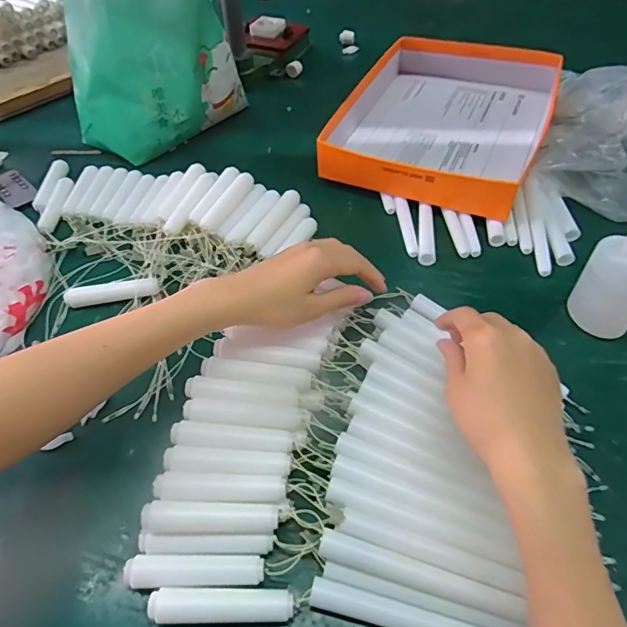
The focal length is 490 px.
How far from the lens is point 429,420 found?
14.77 inches

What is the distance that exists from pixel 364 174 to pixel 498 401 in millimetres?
360

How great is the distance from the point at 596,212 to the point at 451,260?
18.2 cm

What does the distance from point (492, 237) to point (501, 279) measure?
56 millimetres

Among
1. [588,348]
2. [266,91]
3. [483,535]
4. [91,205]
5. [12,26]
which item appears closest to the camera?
[483,535]

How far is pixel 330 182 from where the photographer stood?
1.981 feet

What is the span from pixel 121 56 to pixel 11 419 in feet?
1.513

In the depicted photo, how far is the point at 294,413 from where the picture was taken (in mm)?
375

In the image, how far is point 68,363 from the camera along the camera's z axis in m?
0.322

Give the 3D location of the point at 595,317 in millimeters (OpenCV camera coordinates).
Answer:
(252, 3, 438)

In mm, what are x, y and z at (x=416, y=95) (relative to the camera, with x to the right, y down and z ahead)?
(150, -316, 711)

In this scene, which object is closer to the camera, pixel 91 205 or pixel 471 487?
pixel 471 487

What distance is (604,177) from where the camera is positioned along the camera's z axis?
1.835 ft

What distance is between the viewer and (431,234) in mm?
537

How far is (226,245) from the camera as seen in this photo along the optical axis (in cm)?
51.4

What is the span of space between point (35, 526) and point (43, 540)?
1.3cm

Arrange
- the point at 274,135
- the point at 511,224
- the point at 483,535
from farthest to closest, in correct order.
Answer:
the point at 274,135
the point at 511,224
the point at 483,535

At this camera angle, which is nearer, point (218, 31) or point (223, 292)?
point (223, 292)

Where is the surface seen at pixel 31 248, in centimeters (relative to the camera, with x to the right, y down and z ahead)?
(-29.8, -6.9, 51.7)

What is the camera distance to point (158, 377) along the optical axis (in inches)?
17.06

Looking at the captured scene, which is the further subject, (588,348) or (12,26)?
(12,26)

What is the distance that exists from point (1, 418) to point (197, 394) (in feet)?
0.435

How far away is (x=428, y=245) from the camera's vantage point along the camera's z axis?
20.62 inches
